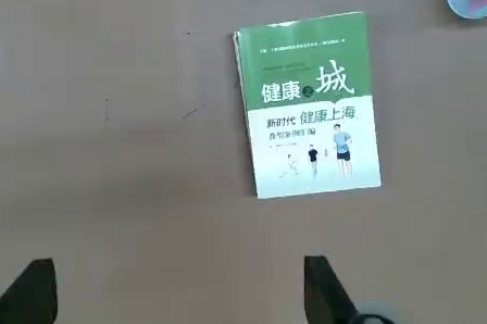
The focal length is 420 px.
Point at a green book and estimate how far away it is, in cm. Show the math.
Pixel: (306, 82)
Edges: (299, 21), (317, 191)
Apparent span = sqrt((317 - 299)^2 + (191 - 21)^2) = 171 px
True span: about 23.7 cm
Distance = focal length * true span / apparent span = 420 * 23.7 / 171 = 58.2 cm
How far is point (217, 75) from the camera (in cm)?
61.9
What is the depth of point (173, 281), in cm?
65.3
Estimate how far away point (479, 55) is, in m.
0.61
